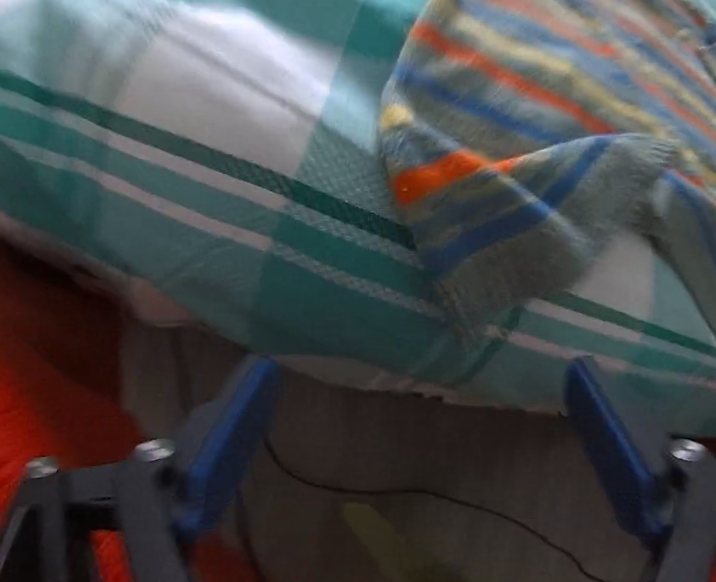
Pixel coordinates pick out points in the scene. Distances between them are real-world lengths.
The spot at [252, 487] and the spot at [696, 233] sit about 62 centimeters from each other.
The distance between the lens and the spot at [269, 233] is 14 centimeters.
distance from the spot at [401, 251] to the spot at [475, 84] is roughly 8 centimeters
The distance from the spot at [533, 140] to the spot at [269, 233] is 11 centimeters.
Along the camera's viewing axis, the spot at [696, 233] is 18 centimeters out.
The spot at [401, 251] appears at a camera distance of 15 centimeters.
